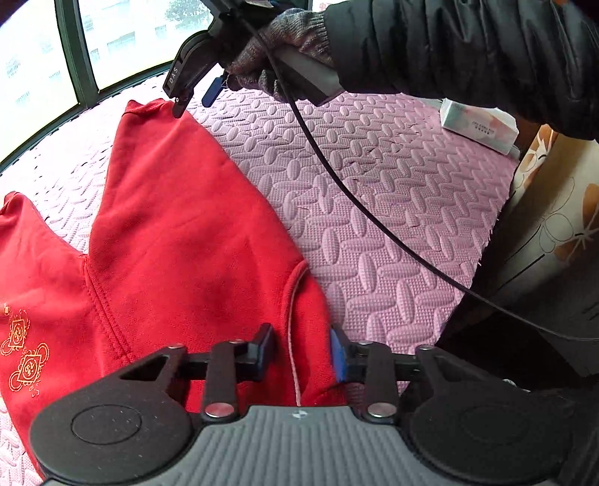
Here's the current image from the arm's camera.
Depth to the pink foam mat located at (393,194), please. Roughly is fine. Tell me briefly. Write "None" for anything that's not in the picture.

I'd estimate 256 mm.

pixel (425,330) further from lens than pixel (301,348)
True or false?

true

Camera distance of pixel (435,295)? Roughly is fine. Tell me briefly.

196 mm, roughly.

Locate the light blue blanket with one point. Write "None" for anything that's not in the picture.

None

